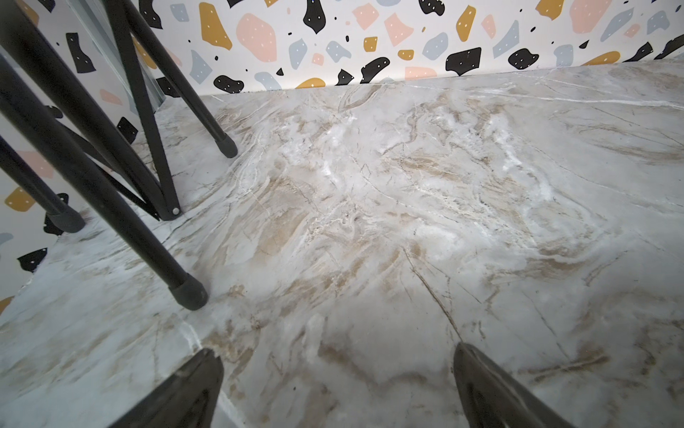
(1) Between pixel (388, 344) and pixel (436, 166), what's closest to the camera? Format: JSON
Solution: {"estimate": "pixel (388, 344)"}
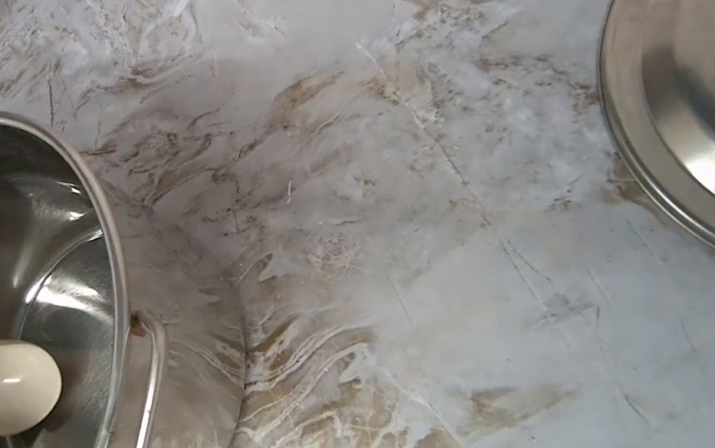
(2) Between pixel (191, 147) and pixel (465, 320), what's closest to the camera? Format: JSON
Solution: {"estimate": "pixel (465, 320)"}
